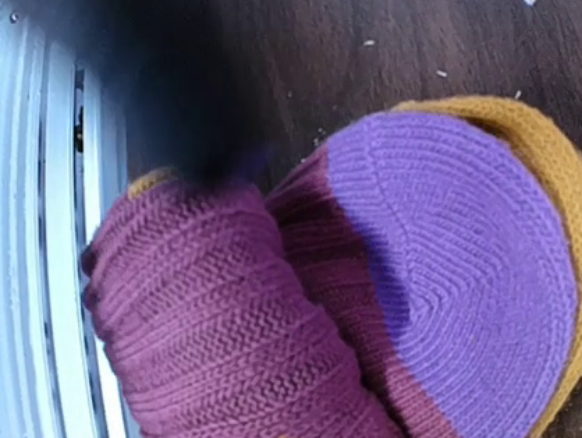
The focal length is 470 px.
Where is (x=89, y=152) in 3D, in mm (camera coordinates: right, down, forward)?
(-76, -25, 168)

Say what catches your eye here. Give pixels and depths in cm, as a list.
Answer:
- slotted metal rail (31, 246): 18.3 cm

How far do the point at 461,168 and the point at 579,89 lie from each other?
3.9 centimetres

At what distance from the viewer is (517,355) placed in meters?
0.071

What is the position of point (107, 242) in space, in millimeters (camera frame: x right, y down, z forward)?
(-34, 4, 83)

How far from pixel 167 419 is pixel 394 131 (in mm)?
65

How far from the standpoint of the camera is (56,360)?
167mm

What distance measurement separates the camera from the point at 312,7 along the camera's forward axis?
0.123 metres

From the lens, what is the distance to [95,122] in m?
0.169

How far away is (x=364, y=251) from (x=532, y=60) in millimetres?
56

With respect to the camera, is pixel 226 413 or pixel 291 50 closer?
pixel 226 413

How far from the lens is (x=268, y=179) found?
12.4 cm

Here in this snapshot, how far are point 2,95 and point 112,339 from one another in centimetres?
20.4

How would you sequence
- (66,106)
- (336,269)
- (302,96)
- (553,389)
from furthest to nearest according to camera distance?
(66,106) > (302,96) > (336,269) > (553,389)

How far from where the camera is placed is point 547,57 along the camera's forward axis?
0.089 metres

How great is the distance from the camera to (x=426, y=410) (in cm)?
8.0

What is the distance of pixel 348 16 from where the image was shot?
11.6 cm

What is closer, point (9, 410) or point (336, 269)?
point (336, 269)
